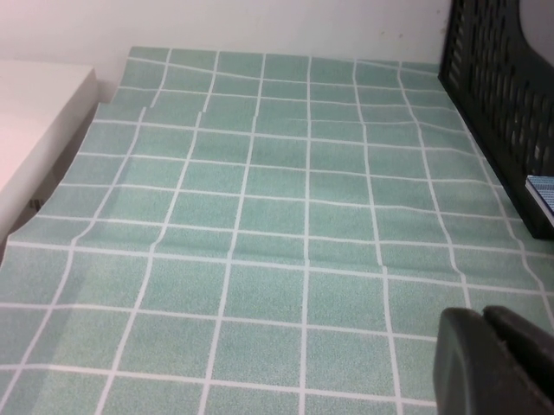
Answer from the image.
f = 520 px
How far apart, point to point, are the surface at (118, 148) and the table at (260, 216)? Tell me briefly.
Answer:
Roughly 5.6 inches.
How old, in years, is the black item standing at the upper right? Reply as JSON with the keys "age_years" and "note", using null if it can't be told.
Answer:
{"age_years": null, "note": "The age can't be told from the photo."}
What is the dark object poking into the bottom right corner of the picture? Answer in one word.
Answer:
Gripper
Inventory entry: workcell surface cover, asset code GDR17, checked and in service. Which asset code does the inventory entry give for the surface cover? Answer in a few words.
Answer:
Asset code GDR17
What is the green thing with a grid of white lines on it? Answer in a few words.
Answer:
A checked cloth covering
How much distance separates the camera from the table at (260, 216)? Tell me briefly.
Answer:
Maybe 14.7 inches.
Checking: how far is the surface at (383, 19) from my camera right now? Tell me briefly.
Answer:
Depth: 21.4 inches.
